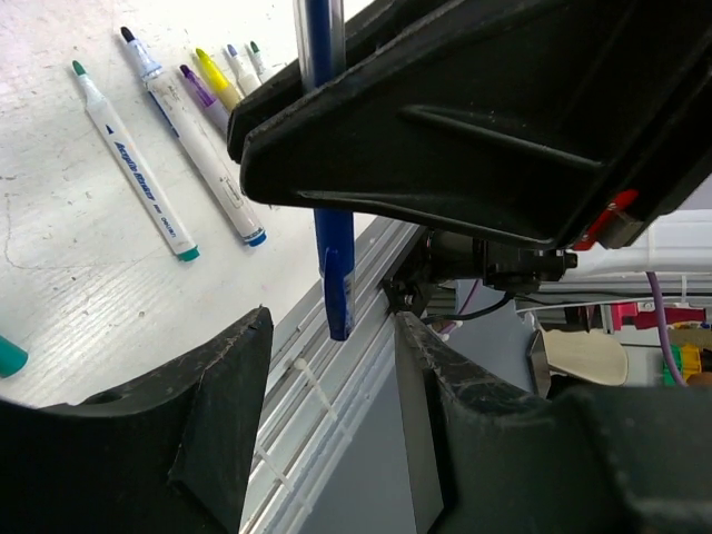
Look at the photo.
What lateral correction lines the TCP up with the teal cap located at (x=186, y=256)? A rough figure will do. Don't use digits.

Nine centimetres left

find the forward offset of the teal cap located at (x=186, y=256) from the fingertips along the tool axis
A rough figure will do. Don't use digits.

Eight centimetres

the blue pen located at (x=317, y=17) less than 20 centimetres from the end effector fingertips

Yep

